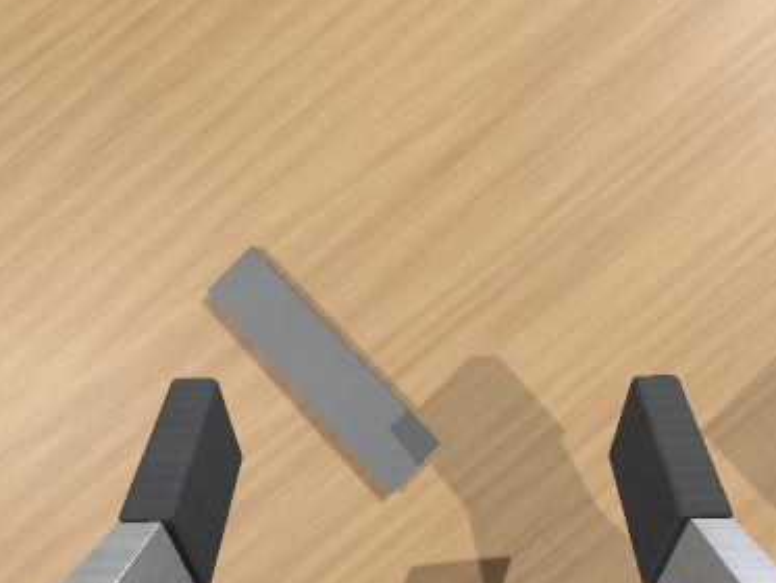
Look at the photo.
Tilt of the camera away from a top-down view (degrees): 12
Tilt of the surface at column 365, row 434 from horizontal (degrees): 0
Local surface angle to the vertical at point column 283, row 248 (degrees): 90
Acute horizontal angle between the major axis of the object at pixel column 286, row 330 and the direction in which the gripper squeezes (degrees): 45
